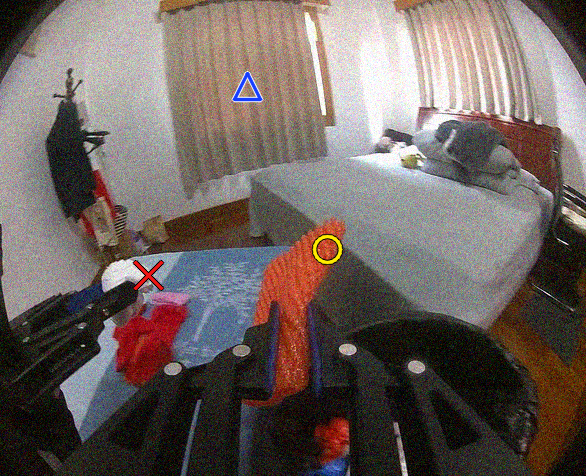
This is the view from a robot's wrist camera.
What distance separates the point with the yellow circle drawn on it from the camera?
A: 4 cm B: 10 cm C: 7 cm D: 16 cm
D
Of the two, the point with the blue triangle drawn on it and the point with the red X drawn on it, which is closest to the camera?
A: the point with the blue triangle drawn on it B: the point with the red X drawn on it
B
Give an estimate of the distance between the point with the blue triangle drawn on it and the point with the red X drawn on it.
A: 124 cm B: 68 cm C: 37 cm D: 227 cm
D
